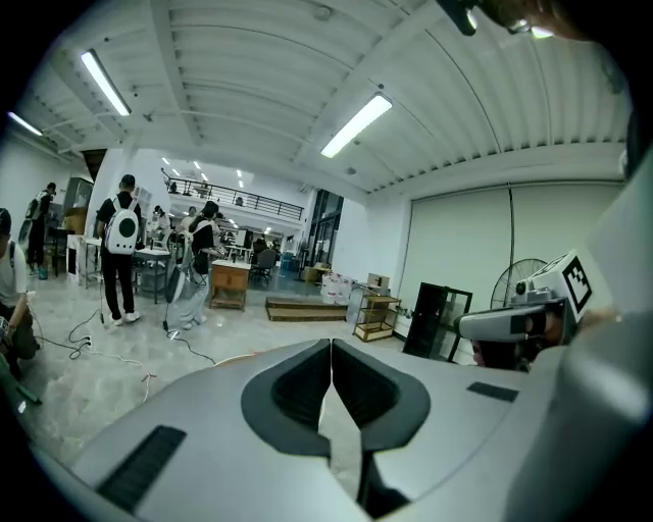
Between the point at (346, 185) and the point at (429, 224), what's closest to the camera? point at (429, 224)
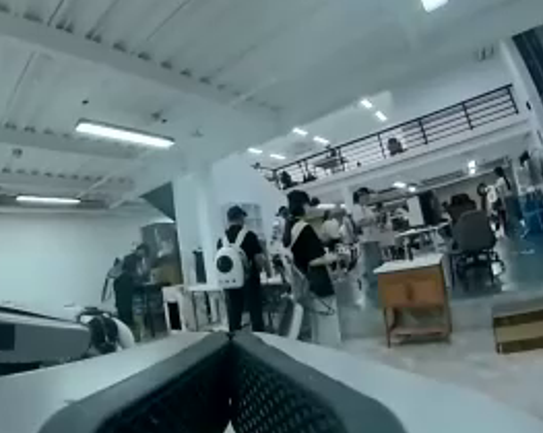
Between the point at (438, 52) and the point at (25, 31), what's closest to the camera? point at (25, 31)
